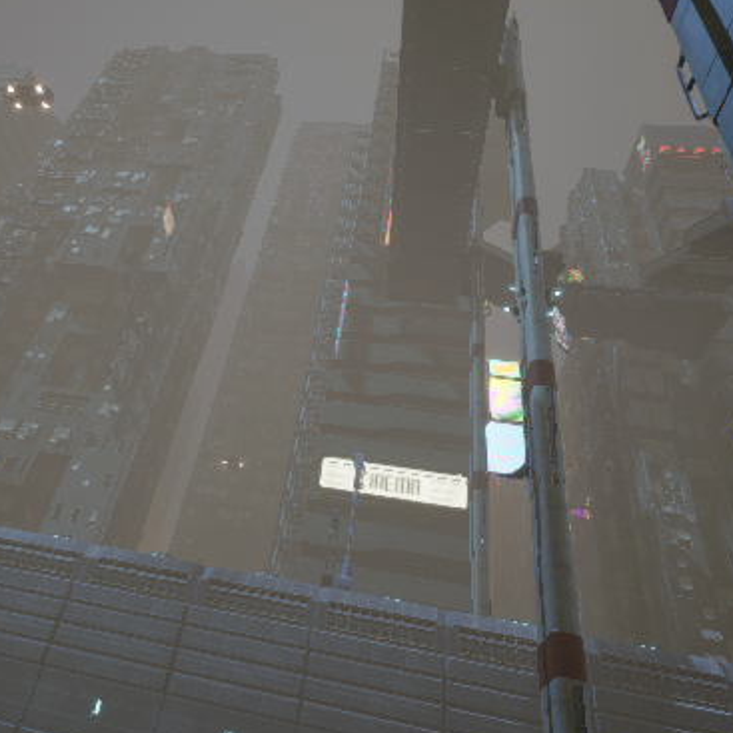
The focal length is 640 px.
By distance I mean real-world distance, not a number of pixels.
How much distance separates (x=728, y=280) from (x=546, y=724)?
114 ft

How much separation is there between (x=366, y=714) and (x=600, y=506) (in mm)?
29808

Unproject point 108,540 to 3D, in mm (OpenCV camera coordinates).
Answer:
(-20475, 13381, 50675)

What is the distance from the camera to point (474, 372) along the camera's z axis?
43.2m

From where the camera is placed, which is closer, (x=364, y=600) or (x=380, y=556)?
(x=364, y=600)

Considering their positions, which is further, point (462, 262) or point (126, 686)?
point (462, 262)

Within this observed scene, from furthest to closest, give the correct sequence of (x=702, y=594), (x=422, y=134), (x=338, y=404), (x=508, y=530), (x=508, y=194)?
(x=508, y=530) → (x=508, y=194) → (x=338, y=404) → (x=702, y=594) → (x=422, y=134)

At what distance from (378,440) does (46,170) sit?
4962cm

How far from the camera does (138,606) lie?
31819mm

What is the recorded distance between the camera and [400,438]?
51.7 meters

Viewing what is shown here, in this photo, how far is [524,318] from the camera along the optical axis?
2750cm

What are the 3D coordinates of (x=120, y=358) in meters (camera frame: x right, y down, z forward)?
(-22.61, -0.83, 56.57)

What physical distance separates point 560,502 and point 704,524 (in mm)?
32024

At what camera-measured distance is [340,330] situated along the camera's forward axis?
5459 cm

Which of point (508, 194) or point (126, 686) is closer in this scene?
point (126, 686)

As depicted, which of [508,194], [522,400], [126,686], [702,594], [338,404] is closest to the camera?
[522,400]

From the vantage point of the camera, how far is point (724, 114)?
10769 millimetres

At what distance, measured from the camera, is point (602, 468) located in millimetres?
57402

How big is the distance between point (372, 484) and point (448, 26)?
30.7 m

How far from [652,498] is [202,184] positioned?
49277 mm

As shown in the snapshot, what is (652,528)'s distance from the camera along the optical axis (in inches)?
1847

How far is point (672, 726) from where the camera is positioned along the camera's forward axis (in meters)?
30.8

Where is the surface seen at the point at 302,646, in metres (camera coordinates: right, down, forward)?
(-3.19, 12.39, 31.36)
